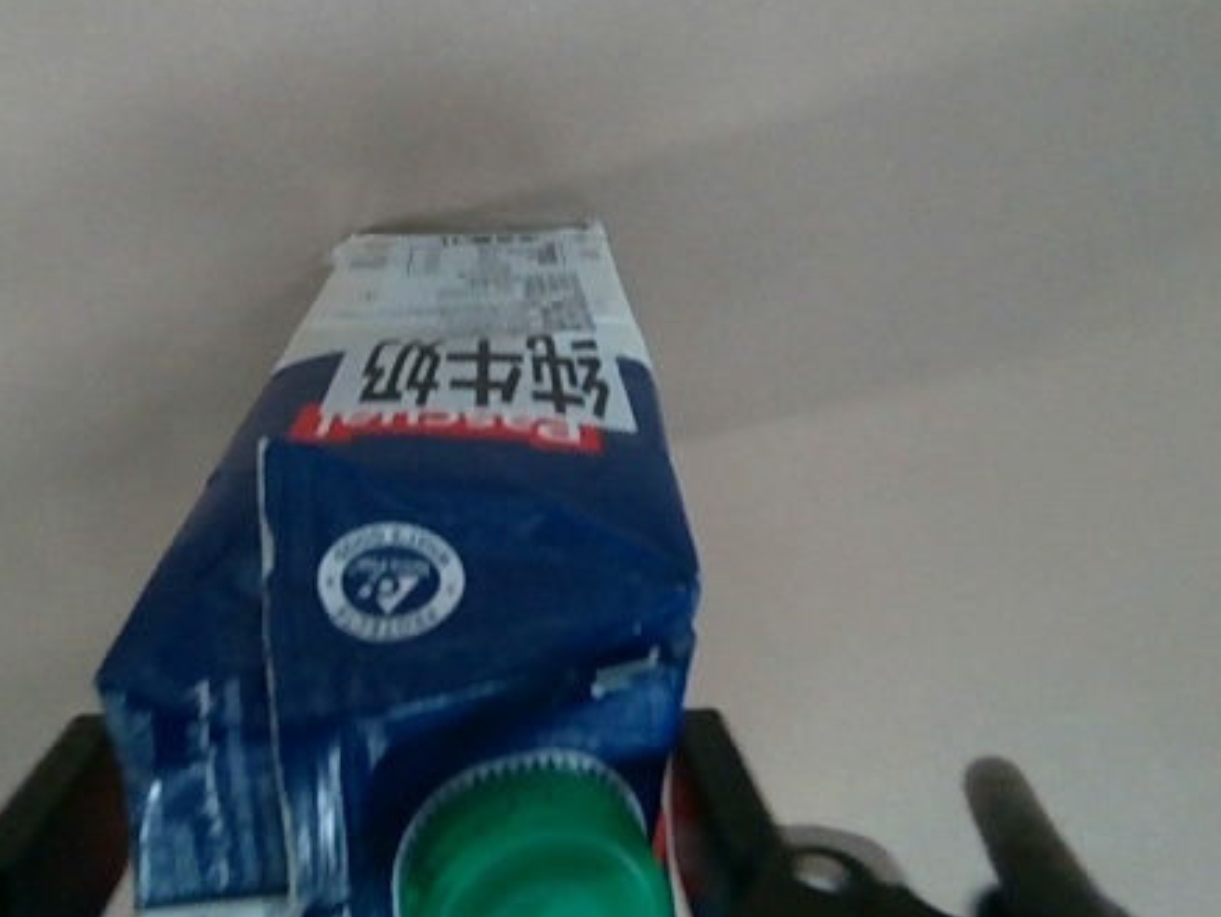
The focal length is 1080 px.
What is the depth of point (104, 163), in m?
0.297
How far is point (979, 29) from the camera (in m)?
0.287
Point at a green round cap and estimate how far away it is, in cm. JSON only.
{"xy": [533, 904], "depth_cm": 11.9}
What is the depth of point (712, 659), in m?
0.358
